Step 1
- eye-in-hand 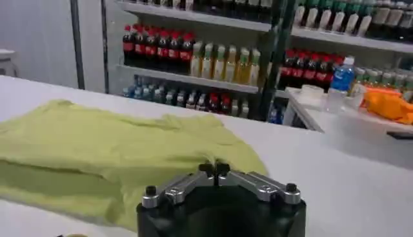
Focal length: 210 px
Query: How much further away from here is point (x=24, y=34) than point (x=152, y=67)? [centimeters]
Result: 61.6cm
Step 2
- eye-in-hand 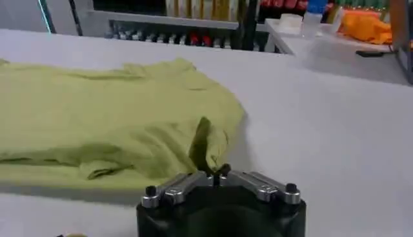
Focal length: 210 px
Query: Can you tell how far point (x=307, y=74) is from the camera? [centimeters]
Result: 53.6cm
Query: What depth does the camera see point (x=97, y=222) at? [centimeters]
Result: 21.2cm
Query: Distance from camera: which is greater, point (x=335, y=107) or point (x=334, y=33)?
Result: Point (x=334, y=33)
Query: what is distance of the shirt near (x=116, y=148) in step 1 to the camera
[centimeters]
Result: 38.4cm
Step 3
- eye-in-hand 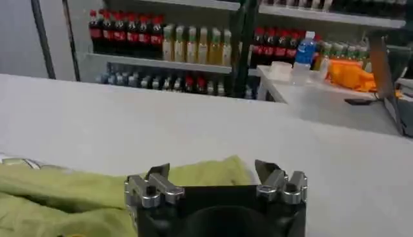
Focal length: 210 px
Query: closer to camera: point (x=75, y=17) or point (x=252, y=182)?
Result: Point (x=252, y=182)
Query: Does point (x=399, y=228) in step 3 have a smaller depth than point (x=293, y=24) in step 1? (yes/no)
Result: Yes
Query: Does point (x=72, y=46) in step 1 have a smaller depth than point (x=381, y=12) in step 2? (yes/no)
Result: No
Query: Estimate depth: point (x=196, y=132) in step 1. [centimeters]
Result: 50.0cm
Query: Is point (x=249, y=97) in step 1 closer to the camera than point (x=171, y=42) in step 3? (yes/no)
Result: No
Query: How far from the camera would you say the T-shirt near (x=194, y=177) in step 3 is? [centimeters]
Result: 32.4cm
